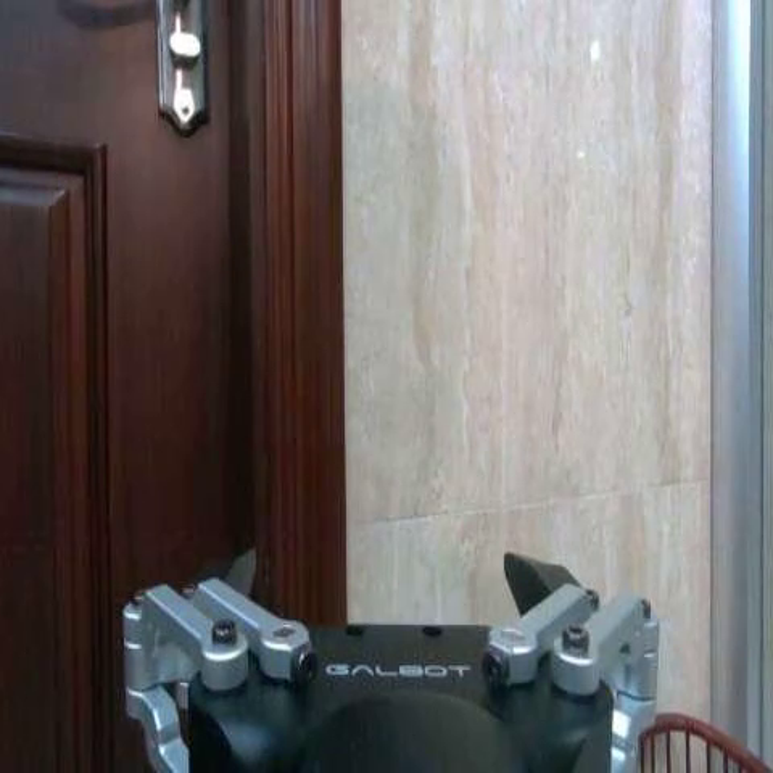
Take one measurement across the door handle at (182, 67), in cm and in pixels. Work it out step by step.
Real span ≈ 4.5 cm
Edge pixels: (158, 67), (206, 67)
Apparent span = 206 - 158 = 48 px
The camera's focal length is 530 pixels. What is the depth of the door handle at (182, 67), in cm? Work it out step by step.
Distance from the camera = focal length · real span / apparent span = 530 · 4.5 / 48 = 49.7 cm
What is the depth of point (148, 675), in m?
0.161
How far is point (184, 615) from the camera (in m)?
0.147
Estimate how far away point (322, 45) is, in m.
0.452
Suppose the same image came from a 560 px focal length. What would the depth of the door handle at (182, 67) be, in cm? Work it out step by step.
Distance from the camera = focal length · real span / apparent span = 560 · 4.5 / 48 = 52.5 cm
